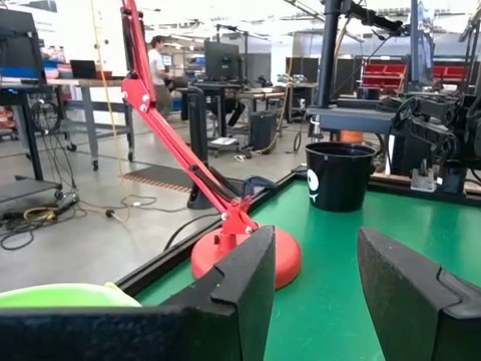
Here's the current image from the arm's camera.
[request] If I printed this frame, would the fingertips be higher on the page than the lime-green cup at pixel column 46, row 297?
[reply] Yes
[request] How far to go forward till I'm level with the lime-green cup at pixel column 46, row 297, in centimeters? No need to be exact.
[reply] 7 centimeters
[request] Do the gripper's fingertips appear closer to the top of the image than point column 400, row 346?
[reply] Yes
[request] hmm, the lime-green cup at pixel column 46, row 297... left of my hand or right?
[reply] Left
